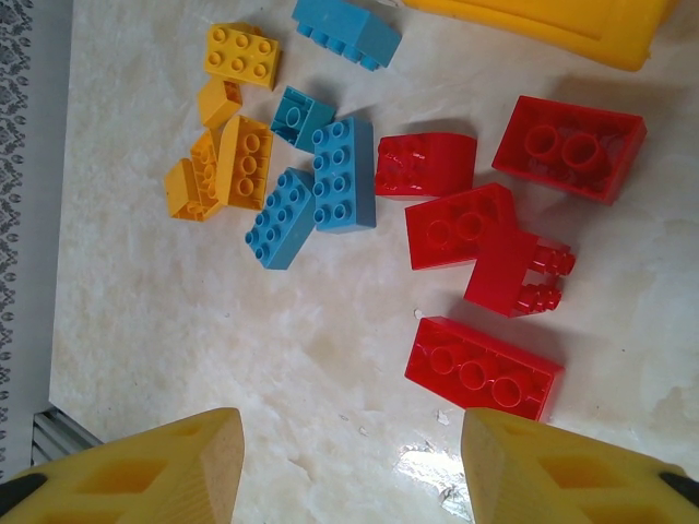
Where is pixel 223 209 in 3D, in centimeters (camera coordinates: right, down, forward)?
(-10.6, -4.8, 35.9)

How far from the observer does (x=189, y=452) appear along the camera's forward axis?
70mm

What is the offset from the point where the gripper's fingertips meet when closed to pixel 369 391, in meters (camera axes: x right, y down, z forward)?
(0.011, 0.039, 0.161)

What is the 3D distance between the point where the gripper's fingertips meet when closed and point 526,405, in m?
0.111

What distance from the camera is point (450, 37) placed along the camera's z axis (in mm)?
229

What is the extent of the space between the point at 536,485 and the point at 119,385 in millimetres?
511

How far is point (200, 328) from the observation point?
374 millimetres

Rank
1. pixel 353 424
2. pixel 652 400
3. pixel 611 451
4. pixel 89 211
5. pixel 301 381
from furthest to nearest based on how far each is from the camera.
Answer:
pixel 89 211 > pixel 301 381 > pixel 353 424 > pixel 652 400 > pixel 611 451

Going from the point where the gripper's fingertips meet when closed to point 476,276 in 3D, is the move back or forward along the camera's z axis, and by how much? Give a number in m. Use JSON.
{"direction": "forward", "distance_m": 0.072}

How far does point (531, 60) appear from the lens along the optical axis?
0.201 metres

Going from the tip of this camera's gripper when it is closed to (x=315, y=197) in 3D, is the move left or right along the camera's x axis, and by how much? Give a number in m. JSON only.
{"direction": "left", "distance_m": 0.022}

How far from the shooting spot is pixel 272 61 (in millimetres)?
302

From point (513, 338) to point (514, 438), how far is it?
136mm

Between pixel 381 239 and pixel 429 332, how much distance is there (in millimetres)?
70

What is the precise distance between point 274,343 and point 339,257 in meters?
0.086

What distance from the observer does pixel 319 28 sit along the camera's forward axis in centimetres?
25.0

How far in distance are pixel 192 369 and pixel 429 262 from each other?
0.864 feet

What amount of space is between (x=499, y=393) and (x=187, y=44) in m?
0.414

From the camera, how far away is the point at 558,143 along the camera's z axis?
17.2cm

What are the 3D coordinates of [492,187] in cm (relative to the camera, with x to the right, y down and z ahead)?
(6.2, -3.5, 18.7)

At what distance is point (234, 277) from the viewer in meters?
0.345

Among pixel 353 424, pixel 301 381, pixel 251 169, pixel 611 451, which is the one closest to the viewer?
pixel 611 451

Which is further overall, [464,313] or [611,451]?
[464,313]

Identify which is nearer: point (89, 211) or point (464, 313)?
point (464, 313)

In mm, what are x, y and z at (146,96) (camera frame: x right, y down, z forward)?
(-220, -185, 462)

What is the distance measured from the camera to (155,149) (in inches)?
17.41
